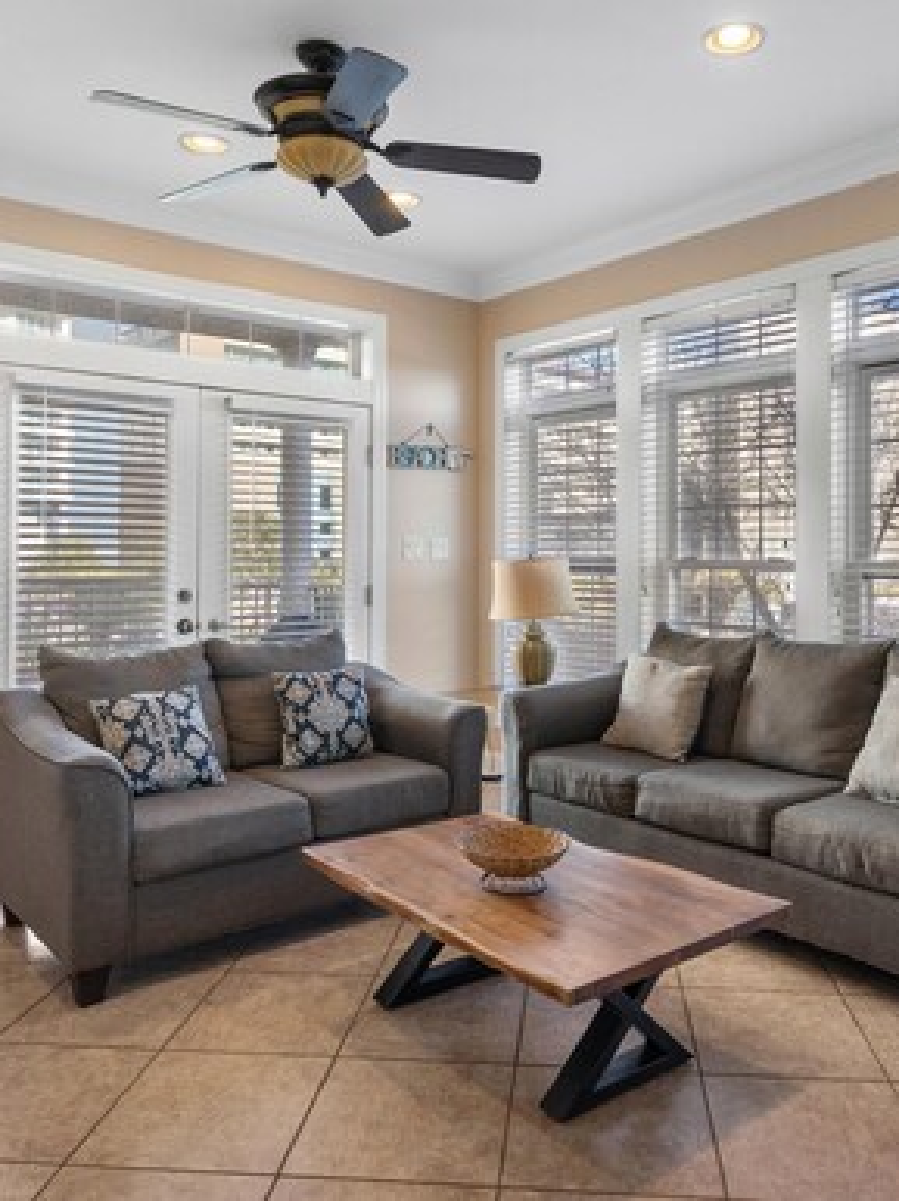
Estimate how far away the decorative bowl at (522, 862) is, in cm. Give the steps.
Opposite edges: (461, 845), (571, 845)
Real size: about 27.0 cm
Apparent size = 571 - 461 = 110 px
Focal length: about 1000 px
Depth = focal length * real size / apparent size = 1000 * 27.0 / 110 = 245.5 cm
